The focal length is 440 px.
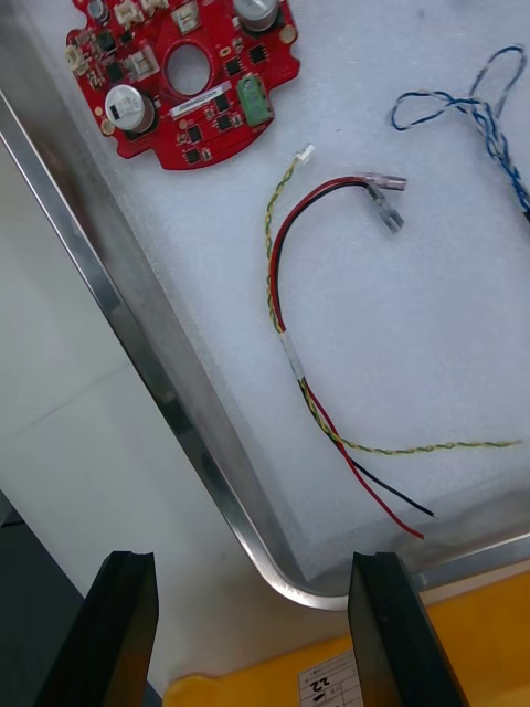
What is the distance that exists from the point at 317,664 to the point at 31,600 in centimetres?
18.7

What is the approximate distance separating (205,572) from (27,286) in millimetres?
190

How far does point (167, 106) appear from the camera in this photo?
184mm

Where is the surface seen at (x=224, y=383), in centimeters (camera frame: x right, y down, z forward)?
(-1.5, 1.5, 21.8)

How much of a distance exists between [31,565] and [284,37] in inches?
12.64

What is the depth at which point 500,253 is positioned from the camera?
0.610ft

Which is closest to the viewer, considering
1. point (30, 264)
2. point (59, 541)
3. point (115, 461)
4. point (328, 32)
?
point (328, 32)

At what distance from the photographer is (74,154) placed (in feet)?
0.636

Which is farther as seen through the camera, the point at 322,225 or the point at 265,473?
the point at 265,473

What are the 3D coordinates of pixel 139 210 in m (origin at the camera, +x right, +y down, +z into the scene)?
(-0.054, -0.066, 0.202)

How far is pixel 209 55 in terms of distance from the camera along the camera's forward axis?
0.175 m

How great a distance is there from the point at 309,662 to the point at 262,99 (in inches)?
11.49

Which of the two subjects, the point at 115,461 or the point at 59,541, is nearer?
the point at 115,461

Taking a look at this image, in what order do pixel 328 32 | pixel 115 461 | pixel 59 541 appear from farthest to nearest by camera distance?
1. pixel 59 541
2. pixel 115 461
3. pixel 328 32

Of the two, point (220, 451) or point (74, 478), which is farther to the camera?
point (74, 478)

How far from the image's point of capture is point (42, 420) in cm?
24.6

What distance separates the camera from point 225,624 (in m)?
0.266

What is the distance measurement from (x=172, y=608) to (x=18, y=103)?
282 millimetres

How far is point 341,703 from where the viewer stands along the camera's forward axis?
0.211m

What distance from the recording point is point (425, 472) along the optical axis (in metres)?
0.213

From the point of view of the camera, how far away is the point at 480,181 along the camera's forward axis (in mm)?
180

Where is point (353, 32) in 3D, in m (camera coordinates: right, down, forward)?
(0.040, -0.129, 0.173)

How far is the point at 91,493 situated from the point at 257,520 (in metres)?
0.108
